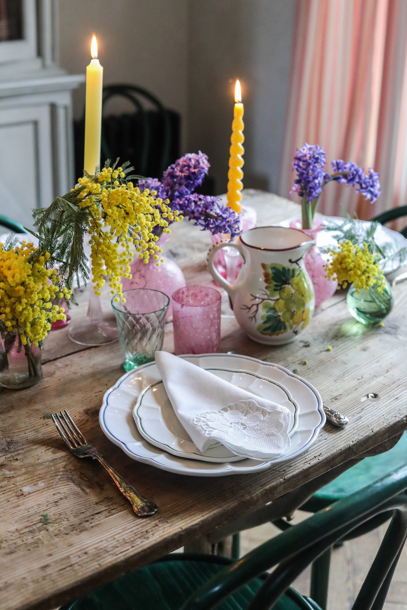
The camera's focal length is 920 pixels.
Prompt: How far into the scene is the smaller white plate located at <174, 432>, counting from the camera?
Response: Approximately 113.9 centimeters.

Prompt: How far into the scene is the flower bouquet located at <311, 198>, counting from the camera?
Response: Approximately 148.5 centimeters.

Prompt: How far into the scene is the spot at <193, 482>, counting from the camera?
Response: Approximately 108.5 centimeters.

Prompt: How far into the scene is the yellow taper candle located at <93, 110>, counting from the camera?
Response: Approximately 129.4 centimeters.

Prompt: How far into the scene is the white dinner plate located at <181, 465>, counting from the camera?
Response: Approximately 108.0 centimeters.

